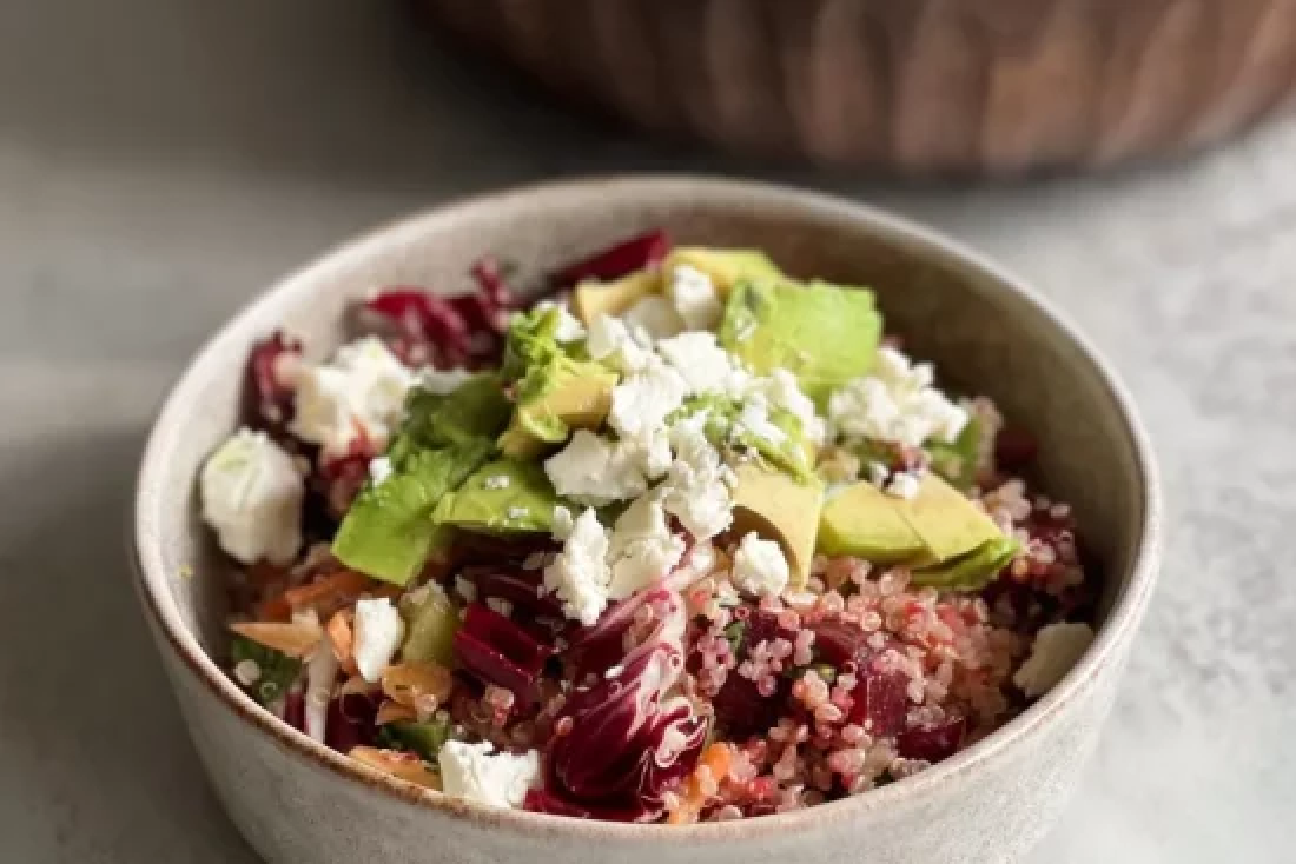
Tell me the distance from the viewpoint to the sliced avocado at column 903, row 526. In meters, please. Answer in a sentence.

The sliced avocado at column 903, row 526 lies at roughly 0.397 m from the camera.

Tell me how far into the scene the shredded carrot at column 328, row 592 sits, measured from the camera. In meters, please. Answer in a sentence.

Along the camera's viewing axis, the shredded carrot at column 328, row 592 is 0.402 m out.

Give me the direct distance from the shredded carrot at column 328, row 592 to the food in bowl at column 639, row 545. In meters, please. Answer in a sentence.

The real-world distance between the shredded carrot at column 328, row 592 and the food in bowl at column 639, row 545 is approximately 0.054 m.

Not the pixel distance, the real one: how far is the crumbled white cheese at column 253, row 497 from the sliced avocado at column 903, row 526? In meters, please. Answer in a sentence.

The straight-line distance between the crumbled white cheese at column 253, row 497 and the sliced avocado at column 903, row 526 is 0.104 m.

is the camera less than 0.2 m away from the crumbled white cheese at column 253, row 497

no

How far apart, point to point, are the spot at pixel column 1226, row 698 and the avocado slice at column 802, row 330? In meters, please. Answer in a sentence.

In the real scene, the spot at pixel column 1226, row 698 and the avocado slice at column 802, row 330 are separated by 0.092 m, point to point.

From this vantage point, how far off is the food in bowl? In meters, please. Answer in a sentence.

The food in bowl is at a depth of 0.377 m.

